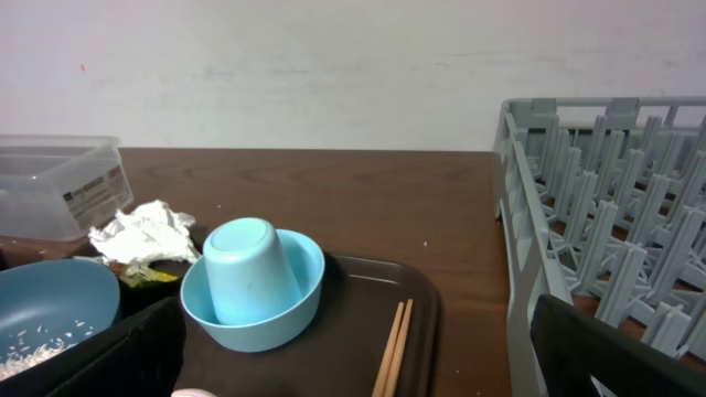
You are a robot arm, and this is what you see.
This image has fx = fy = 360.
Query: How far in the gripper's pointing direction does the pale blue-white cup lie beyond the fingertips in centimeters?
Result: Approximately 14 cm
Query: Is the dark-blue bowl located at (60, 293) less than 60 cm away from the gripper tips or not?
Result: Yes
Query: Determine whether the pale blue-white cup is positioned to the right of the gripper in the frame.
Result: No
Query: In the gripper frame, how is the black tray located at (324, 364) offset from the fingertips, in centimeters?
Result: Left 2 cm, down 16 cm and forward 12 cm
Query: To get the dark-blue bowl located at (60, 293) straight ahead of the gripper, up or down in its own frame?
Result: Down
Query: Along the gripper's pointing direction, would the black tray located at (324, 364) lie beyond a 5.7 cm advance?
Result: Yes
